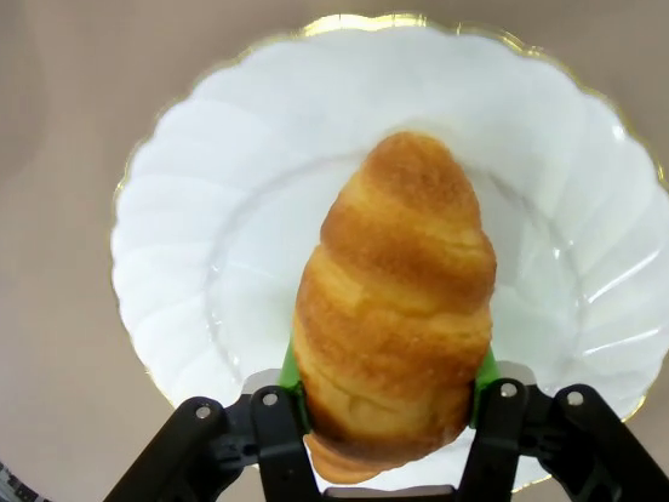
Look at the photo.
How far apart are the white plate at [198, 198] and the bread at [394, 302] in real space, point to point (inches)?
2.9 inches.

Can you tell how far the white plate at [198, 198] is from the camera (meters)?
0.138 meters.

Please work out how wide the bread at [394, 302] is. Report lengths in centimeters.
5.7 centimeters.

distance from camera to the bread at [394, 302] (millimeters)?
112 millimeters.

